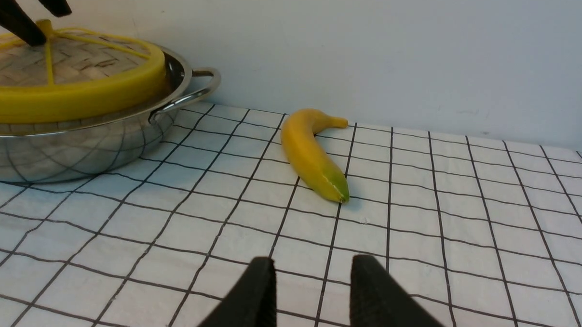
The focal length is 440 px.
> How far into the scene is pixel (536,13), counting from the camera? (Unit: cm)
48.7 cm
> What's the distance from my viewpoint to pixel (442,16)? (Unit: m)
0.506 m
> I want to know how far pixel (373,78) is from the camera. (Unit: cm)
56.3 cm
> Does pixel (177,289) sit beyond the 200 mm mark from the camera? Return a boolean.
true
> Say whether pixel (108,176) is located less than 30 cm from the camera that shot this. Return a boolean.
false
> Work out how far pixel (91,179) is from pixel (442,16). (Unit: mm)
424 mm
